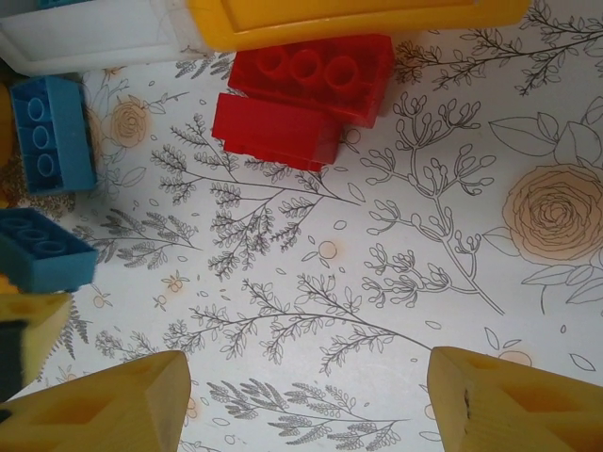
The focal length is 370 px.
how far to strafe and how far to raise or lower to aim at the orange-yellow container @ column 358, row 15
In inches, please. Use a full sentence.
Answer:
Along its own axes, the gripper should go toward the orange-yellow container @ column 358, row 15 by 0.7 inches to the right and 3.3 inches up.
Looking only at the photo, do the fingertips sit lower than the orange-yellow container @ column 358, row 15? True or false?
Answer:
True.
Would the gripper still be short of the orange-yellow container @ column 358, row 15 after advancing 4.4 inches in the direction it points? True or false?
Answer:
false
